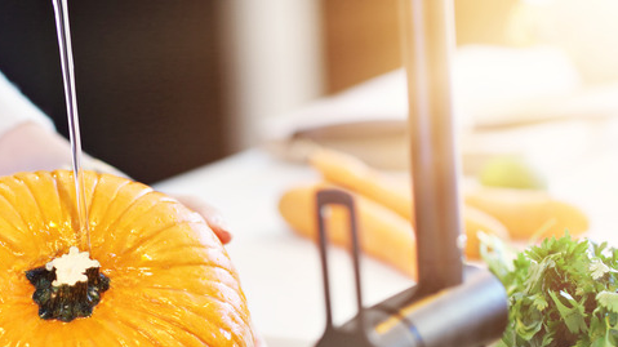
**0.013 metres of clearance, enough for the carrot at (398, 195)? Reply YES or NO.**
NO.

